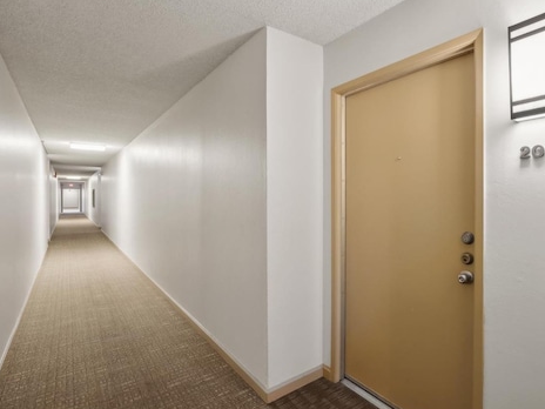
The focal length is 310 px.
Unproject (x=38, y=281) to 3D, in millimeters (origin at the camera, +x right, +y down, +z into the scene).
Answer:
(-3657, 1208, 5226)

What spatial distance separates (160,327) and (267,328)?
179 centimetres

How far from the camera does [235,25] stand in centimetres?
218

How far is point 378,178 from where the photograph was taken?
202 cm

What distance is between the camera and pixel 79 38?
2.45 m

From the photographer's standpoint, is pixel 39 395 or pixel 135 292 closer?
pixel 39 395

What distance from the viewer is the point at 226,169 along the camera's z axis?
2740 mm

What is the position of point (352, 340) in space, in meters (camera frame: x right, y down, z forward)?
(0.62, 1.02, 2.27)

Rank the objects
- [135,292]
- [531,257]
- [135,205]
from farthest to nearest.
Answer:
1. [135,205]
2. [135,292]
3. [531,257]

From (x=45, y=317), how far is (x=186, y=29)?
139 inches

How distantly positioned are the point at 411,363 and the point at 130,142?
673 centimetres

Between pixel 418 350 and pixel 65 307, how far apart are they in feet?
13.6

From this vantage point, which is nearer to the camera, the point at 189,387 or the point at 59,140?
the point at 189,387

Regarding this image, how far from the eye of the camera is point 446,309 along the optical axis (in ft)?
5.40

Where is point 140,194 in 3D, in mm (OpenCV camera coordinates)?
(-2449, -194, 6024)

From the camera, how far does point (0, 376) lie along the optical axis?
2566 millimetres

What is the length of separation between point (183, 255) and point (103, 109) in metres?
2.36

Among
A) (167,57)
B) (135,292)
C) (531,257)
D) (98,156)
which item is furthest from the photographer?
(98,156)

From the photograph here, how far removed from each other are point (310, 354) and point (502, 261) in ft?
5.15

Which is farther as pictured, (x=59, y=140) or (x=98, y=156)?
(x=98, y=156)

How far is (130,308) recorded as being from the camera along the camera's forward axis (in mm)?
4043

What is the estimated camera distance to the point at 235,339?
262 centimetres

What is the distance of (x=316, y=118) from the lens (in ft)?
7.85
